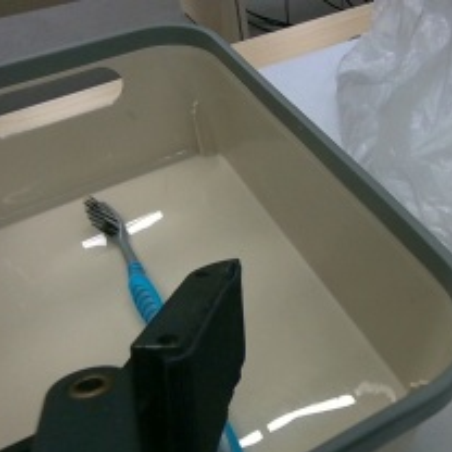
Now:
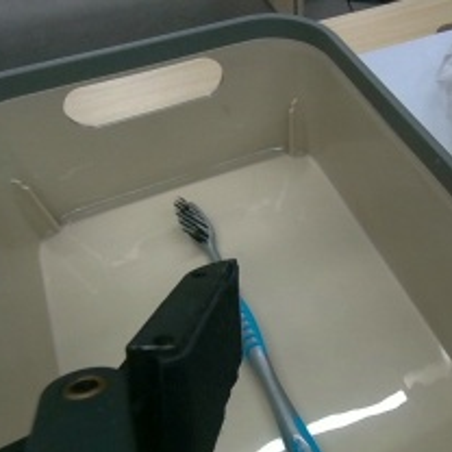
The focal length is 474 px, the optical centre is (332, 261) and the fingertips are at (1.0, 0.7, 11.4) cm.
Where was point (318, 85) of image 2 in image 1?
[215, 88]
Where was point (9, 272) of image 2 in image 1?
out of view
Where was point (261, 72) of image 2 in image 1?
[160, 78]
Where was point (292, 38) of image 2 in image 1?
[185, 44]
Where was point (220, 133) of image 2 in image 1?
[129, 138]
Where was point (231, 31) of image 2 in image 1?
[125, 41]
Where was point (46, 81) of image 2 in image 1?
out of view
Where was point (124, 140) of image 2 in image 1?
[33, 148]
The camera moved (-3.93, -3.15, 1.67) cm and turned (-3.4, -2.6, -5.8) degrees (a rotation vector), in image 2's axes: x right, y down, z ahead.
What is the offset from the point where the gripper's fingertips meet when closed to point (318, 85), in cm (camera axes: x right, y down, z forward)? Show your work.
In image 1: (215, 88)
Lens distortion: small
With the camera's turn undone = (215, 88) rotated by (3.4, 2.6, 5.8) degrees = (255, 47)
Parallax in x = 255 - 318 = -63 px
Pixels from centre = 255 - 332 = -77 px
Depth = (focal length × move right - pixels from centre × move ahead) / parallax = (474 × (-3.93) - (-77) × 1.67) / (-63) = (-1862.82 - (-128.59)) / (-63) = -1734.23 / (-63) = 27.5 cm
Right of the camera = (x - centre x) × depth / focal length = (318 - 332) × 27.5 / 474 = -0.8 cm
Down from the camera = (y - centre y) × depth / focal length = (85 - 261) × 27.5 / 474 = -10.2 cm
Offset = (right, down, depth) - fingertips = (-0.8, -10.2, 27.5) - (1.0, 0.7, 11.4) = (-1.8, -10.9, 16.1) cm
Would closing now pinch that exact spot? no
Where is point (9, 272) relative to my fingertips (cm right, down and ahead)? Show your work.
In image 1: out of view, so can't triangulate
Depth ≈ 22.1 cm
Right of the camera = (x - centre x) × depth / focal length = (9 - 332) × 22.1 / 474 = -15.1 cm
Down from the camera = (y - centre y) × depth / focal length = (272 - 261) × 22.1 / 474 = 0.5 cm
Offset = (right, down, depth) - fingertips = (-15.1, 0.5, 22.1) - (1.0, 0.7, 11.4) = (-16.1, -0.2, 10.7) cm
Would closing now pinch that exact spot? no
